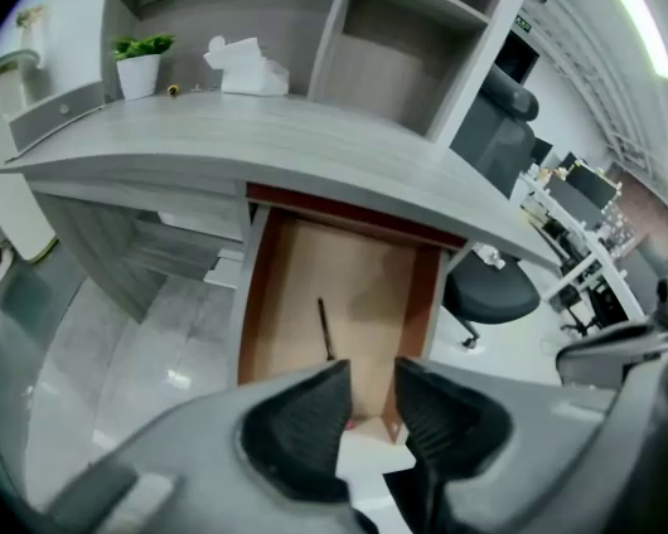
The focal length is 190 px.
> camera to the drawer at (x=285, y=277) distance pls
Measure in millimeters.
217 mm
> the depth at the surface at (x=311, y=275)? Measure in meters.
0.220 m
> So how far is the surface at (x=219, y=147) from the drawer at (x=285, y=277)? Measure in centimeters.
14.8 cm
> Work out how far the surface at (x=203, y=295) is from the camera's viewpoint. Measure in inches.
29.8 in
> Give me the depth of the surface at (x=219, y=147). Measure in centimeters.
9.2 cm
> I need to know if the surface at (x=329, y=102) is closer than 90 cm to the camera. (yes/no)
yes
